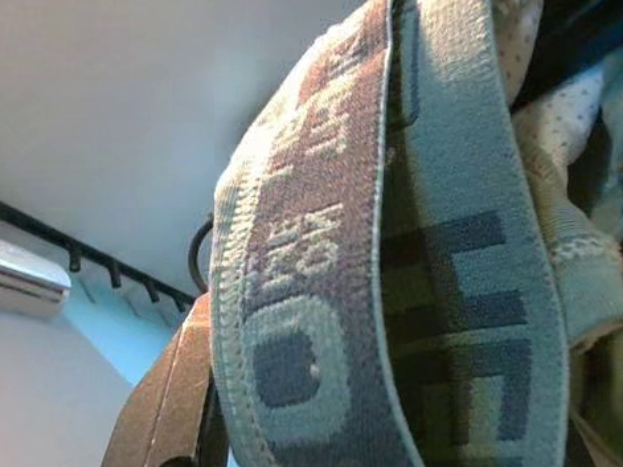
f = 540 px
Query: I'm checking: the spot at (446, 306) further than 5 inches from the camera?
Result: no
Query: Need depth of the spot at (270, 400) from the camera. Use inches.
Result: 2.5 inches
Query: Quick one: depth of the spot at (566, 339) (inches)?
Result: 2.5 inches
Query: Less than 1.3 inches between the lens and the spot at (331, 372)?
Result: no
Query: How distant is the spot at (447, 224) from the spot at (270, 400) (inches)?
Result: 1.2 inches
